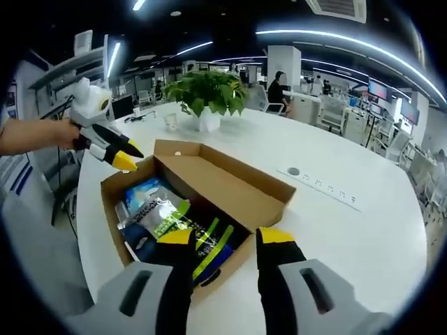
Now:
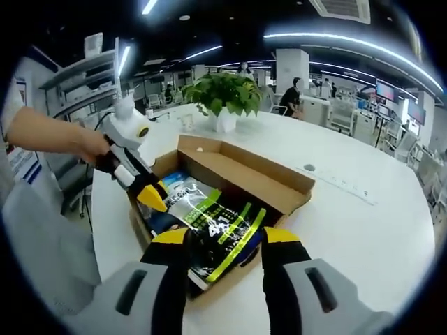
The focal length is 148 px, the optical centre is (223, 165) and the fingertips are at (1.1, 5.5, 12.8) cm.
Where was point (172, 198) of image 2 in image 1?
[145, 208]
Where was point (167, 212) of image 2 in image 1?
[139, 223]
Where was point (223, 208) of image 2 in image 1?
[191, 222]
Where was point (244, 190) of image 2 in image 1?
[212, 203]
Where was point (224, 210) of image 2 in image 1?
[192, 224]
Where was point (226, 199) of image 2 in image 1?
[194, 212]
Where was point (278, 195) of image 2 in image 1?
[255, 204]
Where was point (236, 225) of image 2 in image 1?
[202, 241]
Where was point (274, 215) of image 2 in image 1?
[242, 233]
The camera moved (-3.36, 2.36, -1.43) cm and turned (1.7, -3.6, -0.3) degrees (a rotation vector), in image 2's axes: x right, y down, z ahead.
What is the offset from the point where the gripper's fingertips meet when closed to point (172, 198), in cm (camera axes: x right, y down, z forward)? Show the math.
In image 1: (145, 208)
Lens distortion: too large to triangulate
Depth ≈ 23.8 cm
Right of the camera ≈ -8.8 cm
Down from the camera ≈ 5.7 cm
Offset = (right, down, depth) - fingertips = (-8.8, 5.7, 23.8) - (1.1, 5.5, 12.8) = (-9.9, 0.2, 11.0) cm
Would the fingertips close on that exact spot? no
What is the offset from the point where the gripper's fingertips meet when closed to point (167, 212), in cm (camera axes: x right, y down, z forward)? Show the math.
In image 1: (139, 223)
Lens distortion: too large to triangulate
Depth ≈ 21.1 cm
Right of the camera ≈ -8.9 cm
Down from the camera ≈ 7.4 cm
Offset = (right, down, depth) - fingertips = (-8.9, 7.4, 21.1) - (1.1, 5.5, 12.8) = (-10.0, 1.9, 8.3) cm
Would the fingertips close on that exact spot? no
